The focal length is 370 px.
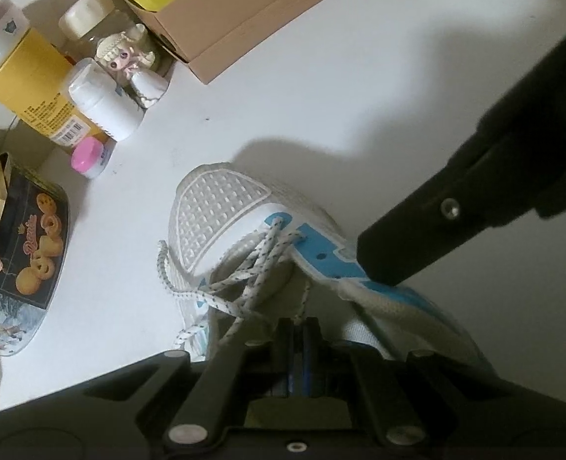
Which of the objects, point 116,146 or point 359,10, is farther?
point 116,146

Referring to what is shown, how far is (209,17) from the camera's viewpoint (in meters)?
0.299

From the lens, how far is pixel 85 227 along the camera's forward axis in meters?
0.338

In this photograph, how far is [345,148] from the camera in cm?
25.3

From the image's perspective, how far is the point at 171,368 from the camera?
8.5cm

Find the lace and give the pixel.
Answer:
(245,282)

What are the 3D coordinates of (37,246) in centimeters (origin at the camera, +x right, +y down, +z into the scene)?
(-24.2, 1.4, 30.3)

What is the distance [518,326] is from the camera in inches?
6.42

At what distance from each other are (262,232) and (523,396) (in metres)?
0.127

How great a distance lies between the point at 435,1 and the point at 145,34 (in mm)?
321

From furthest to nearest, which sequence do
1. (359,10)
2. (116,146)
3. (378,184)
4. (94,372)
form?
(116,146), (359,10), (94,372), (378,184)

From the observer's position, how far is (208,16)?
11.71 inches

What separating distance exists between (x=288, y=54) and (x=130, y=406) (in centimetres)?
33.2

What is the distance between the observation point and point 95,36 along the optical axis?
34.0cm

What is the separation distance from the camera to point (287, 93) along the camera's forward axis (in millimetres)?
299

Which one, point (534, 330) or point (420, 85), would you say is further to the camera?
point (420, 85)

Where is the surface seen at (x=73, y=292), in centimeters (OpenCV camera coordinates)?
(-20.2, 5.8, 30.8)
